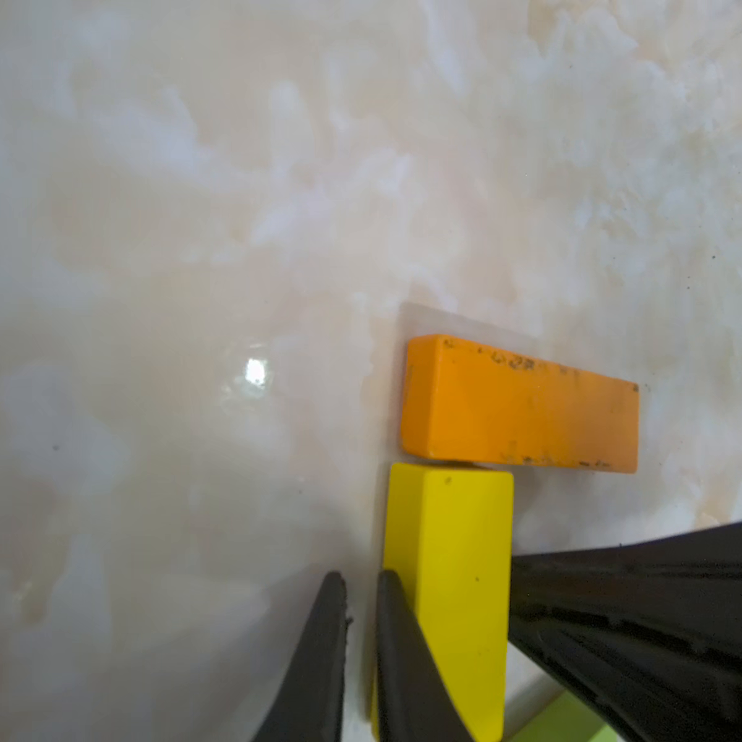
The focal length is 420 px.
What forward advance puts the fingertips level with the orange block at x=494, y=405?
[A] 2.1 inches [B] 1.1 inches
B

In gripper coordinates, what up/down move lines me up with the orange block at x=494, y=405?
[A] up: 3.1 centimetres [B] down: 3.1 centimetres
A

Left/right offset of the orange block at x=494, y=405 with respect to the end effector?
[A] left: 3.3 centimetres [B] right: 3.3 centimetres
B

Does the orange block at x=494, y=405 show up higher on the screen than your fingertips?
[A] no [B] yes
B

